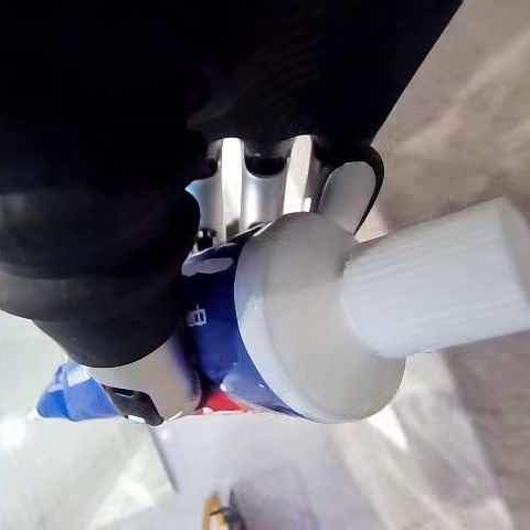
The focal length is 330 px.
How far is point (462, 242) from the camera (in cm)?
6.2
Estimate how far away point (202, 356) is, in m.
0.088
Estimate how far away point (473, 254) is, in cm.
6.1
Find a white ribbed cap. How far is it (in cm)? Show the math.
Location: (457, 278)
Edges: (428, 222), (458, 344)
Apparent span = sqrt((458 - 428)^2 + (344 - 222)^2) = 126 px
Actual span ≈ 2.6 cm
Depth = focal length * actual span / apparent span = 330 * 2.6 / 126 = 6.8 cm
